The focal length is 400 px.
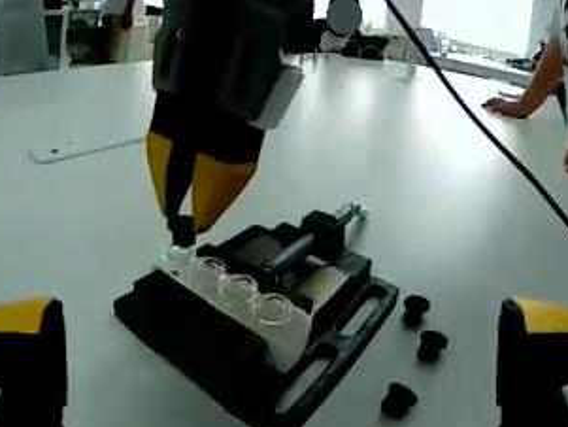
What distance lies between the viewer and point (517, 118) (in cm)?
92.2

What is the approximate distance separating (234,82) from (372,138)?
49.9 centimetres

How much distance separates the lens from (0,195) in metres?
0.330

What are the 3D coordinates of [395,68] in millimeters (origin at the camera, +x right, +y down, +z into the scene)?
(435, -548, 1424)

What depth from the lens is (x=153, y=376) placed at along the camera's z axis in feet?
0.655

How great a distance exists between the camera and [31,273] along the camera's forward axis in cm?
24.9

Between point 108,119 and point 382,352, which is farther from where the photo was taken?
point 108,119

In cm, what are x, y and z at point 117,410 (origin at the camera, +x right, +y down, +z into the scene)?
(-8.3, 10.6, 17.5)

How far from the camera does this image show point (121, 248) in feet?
0.986

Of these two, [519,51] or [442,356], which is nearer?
[442,356]

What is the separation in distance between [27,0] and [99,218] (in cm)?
92.0

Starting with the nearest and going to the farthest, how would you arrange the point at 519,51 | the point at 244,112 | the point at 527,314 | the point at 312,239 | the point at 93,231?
the point at 527,314 < the point at 244,112 < the point at 312,239 < the point at 93,231 < the point at 519,51

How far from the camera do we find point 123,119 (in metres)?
0.591

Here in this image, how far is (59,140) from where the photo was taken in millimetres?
477

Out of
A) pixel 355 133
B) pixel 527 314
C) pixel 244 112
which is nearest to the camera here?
pixel 527 314

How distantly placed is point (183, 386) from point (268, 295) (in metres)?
0.070

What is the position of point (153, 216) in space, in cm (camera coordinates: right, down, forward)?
(-11.8, 0.6, 35.0)

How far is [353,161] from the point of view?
0.533 m

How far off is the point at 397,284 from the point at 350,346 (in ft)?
0.277

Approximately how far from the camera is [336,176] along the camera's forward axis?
480mm

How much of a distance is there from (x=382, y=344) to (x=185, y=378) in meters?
0.120

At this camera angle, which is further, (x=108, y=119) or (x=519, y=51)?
(x=519, y=51)

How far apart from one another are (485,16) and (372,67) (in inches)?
139.73
